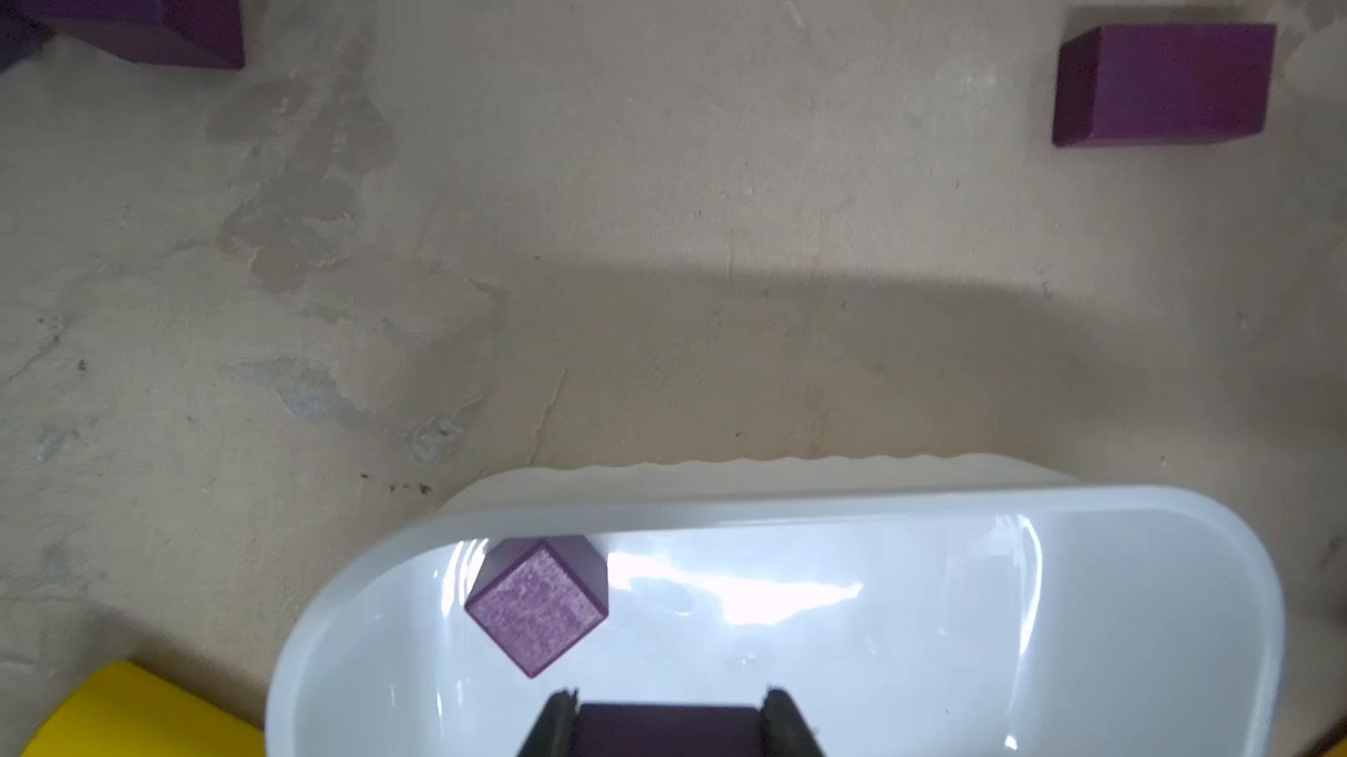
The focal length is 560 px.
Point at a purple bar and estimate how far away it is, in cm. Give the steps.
Position in the image: (1152, 85)
Opposite edges: (1057, 86), (1269, 83)
Apparent span = √((1269 - 1057)² + (86 - 83)²) = 212 px
Actual span ≈ 6.2 cm
Distance = focal length × actual span / apparent span = 560 × 6.2 / 212 = 16.4 cm
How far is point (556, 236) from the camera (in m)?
0.167
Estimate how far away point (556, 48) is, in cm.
15.8
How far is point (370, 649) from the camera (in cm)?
14.5
